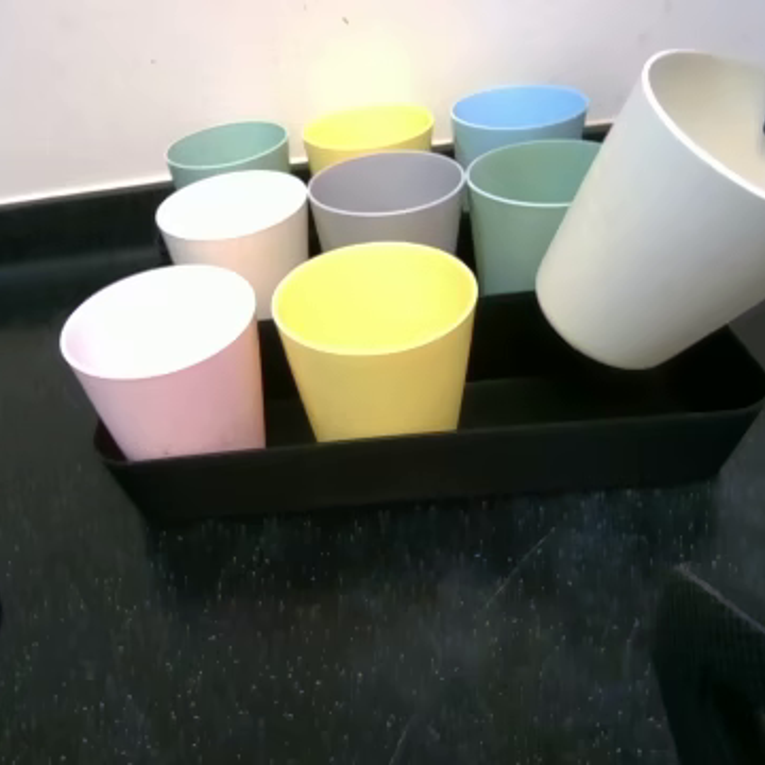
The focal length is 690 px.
the black tray depth value - 25.8 cm
the pink cup at [160, 332] physical width - 7.1 cm
distance from camera to the yellow cup at [372, 307] - 31.7 cm
the black tray at [574, 423] to the yellow cup at [372, 307] straight line - 10.4 cm
